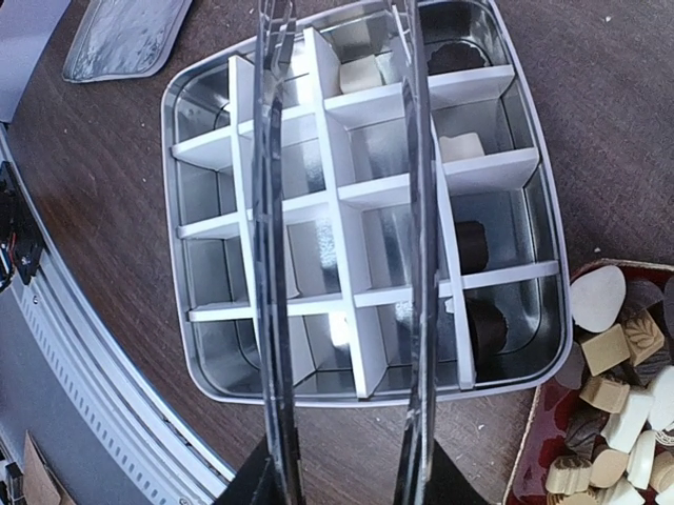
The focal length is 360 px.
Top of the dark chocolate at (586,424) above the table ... 3 cm
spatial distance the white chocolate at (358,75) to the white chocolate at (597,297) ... 16 cm
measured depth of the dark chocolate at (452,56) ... 16 cm
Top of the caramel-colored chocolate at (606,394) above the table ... 3 cm
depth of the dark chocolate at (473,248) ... 16 cm
